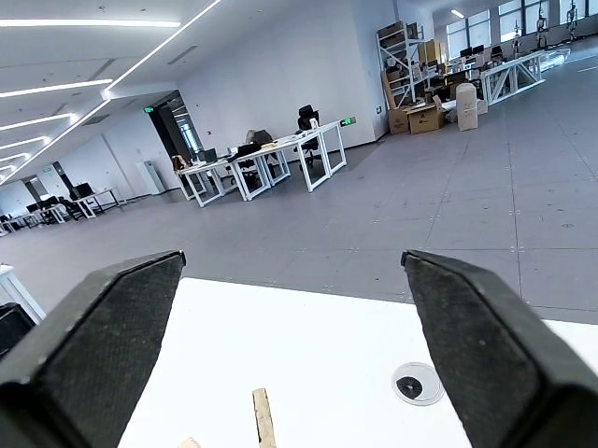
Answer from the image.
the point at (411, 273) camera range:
3.6 inches
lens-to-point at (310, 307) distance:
21.3 inches
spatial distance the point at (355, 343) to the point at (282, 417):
5.7 inches
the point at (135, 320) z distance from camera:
2.8 inches
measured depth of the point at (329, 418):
13.6 inches
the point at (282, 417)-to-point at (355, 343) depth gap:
2.7 inches
